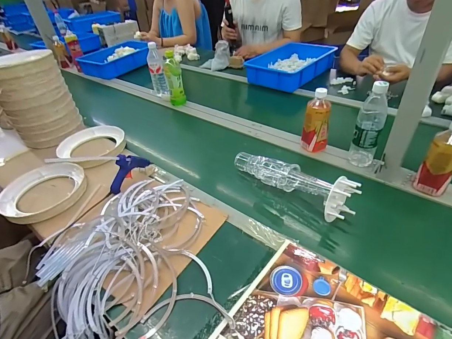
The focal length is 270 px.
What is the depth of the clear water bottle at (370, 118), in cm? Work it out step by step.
Edge pixels: (383, 81), (355, 166)
True span: about 23.3 cm
Span in pixels = sqrt((383 - 355)^2 + (166 - 81)^2) = 89 px
Depth = focal length * true span / span in pixels = 270 * 23.3 / 89 = 70.7 cm
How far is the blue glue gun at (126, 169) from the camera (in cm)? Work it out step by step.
Edge pixels: (110, 193), (147, 159)
True span: about 14.0 cm
Span in pixels = sqrt((147 - 110)^2 + (193 - 159)^2) = 50 px
Depth = focal length * true span / span in pixels = 270 * 14.0 / 50 = 75.6 cm
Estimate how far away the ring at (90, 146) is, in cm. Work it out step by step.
Edge pixels: (56, 155), (125, 136)
True span: about 24.7 cm
Span in pixels = sqrt((125 - 56)^2 + (155 - 136)^2) = 72 px
Depth = focal length * true span / span in pixels = 270 * 24.7 / 72 = 92.6 cm
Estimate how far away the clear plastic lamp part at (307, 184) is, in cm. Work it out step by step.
Edge pixels: (234, 162), (361, 193)
True span: about 33.0 cm
Span in pixels = sqrt((361 - 234)^2 + (193 - 162)^2) = 131 px
Depth = focal length * true span / span in pixels = 270 * 33.0 / 131 = 68.0 cm
